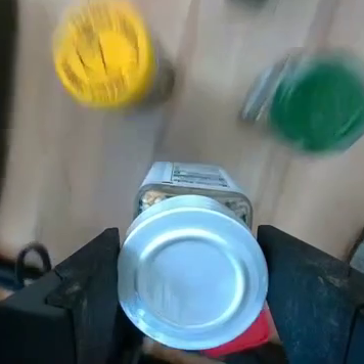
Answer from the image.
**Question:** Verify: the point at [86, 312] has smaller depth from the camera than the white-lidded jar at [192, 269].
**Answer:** yes

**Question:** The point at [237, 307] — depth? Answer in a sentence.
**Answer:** Judging by eye, the point at [237, 307] is 9 cm from the camera.

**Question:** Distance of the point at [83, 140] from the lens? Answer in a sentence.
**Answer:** The distance from the camera to the point at [83, 140] is 27 cm.

